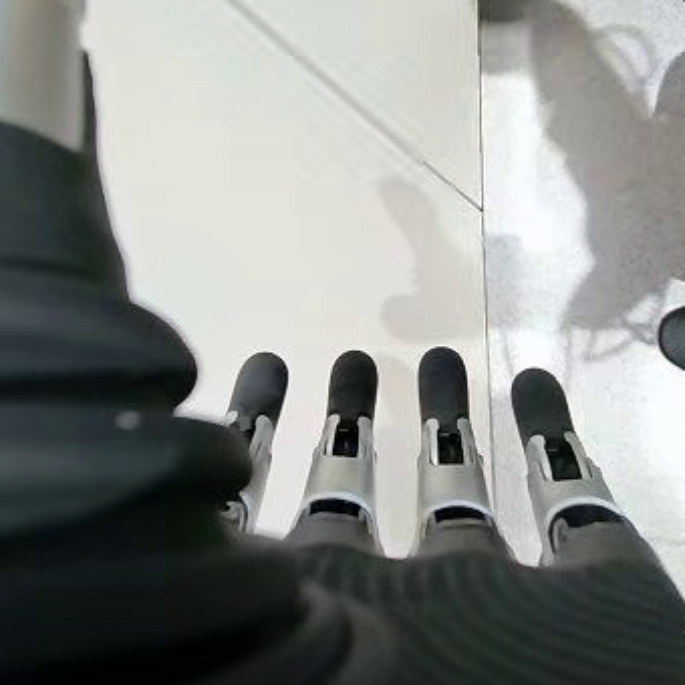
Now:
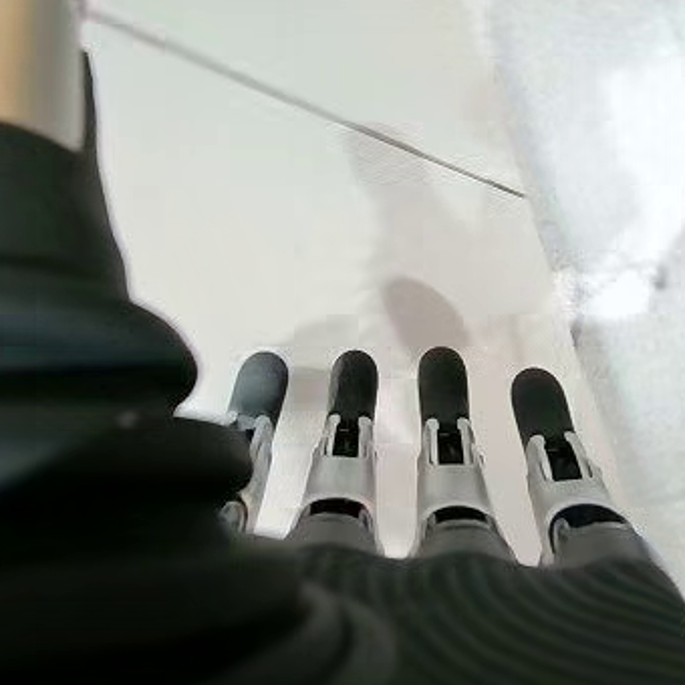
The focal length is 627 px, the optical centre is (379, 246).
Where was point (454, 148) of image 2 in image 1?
[423, 135]
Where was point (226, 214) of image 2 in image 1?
[171, 87]
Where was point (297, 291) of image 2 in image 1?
[219, 182]
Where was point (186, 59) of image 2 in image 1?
out of view
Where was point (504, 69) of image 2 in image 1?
[501, 91]
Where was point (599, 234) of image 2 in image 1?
[542, 266]
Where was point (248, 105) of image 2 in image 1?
[224, 6]
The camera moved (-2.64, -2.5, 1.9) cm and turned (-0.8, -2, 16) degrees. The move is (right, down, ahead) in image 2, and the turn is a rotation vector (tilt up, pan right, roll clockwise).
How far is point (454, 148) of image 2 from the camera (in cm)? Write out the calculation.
Same point in image 1: (423, 135)
Lens distortion: small
Corrected for the turn = (423, 135) rotated by (0.8, 2, -16) degrees = (411, 115)
Shift in x = 411 - 454 = -43 px
Pixels from centre = 411 - 379 = 32 px
Depth = (focal length * move right - pixels from centre * move ahead) / shift = (627 * (-2.64) - 32 * 1.9) / (-43) = (-1655.28 - 60.8) / (-43) = -1716.08 / (-43) = 39.9 cm
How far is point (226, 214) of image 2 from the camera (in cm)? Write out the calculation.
Same point in image 1: (171, 87)
Lens distortion: small
Corrected for the turn = (171, 87) rotated by (0.8, 2, -16) degrees = (158, 140)
Shift in y = 140 - 214 = -74 px
Pixels from centre = 140 - 246 = -106 px
Depth = (focal length * move down - pixels from centre * move ahead) / shift = (627 * (-2.5) - (-106) * 1.9) / (-74) = (-1567.5 - (-201.4)) / (-74) = -1366.1 / (-74) = 18.5 cm
